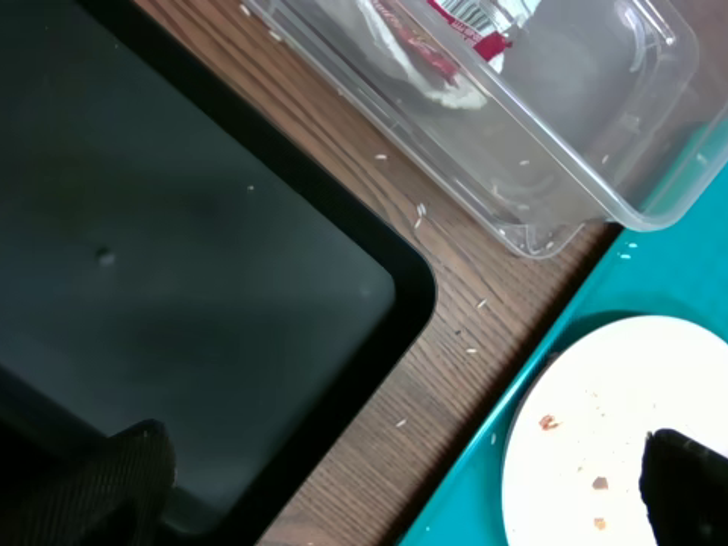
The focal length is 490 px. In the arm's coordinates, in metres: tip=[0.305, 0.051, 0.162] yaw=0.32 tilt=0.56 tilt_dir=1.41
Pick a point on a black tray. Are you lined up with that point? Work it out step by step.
Black tray: pixel (170, 282)
Spot straight below the gripper: (317, 347)
Error right in the image ~ -0.072 m
Error up in the image ~ 0.032 m
Image right, in the arm's axes = (cos(yaw), sin(yaw)) = (cos(0.32), sin(0.32)) = (0.949, 0.315)
Image up, in the arm's axes = (-sin(yaw), cos(yaw)) = (-0.315, 0.949)
Move = error right * image right + error up * image up = -0.072 * (0.949, 0.315) + 0.032 * (-0.315, 0.949) = (-0.078, 0.008) m
New position = tip + move = (0.305, 0.051) + (-0.078, 0.008) = (0.227, 0.059) m
Length of the move = sqrt((-0.078)**2 + 0.008**2) = 0.078 m
Lined up (within 0.02 m)? 0.078 >= 0.02, so no
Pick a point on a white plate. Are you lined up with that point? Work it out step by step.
White plate: pixel (652, 376)
Spot straight below the gripper: (317, 347)
Error right in the image ~ 0.201 m
Error up in the image ~ -0.022 m
Image right, in the arm's axes = (cos(yaw), sin(yaw)) = (cos(0.32), sin(0.32)) = (0.949, 0.315)
Image up, in the arm's axes = (-sin(yaw), cos(yaw)) = (-0.315, 0.949)
Move = error right * image right + error up * image up = 0.201 * (0.949, 0.315) + (-0.022) * (-0.315, 0.949) = (0.198, 0.042) m
New position = tip + move = (0.305, 0.051) + (0.198, 0.042) = (0.503, 0.093) m
Length of the move = sqrt(0.198**2 + 0.042**2) = 0.202 m
Lined up (within 0.02 m)? 0.202 >= 0.02, so no
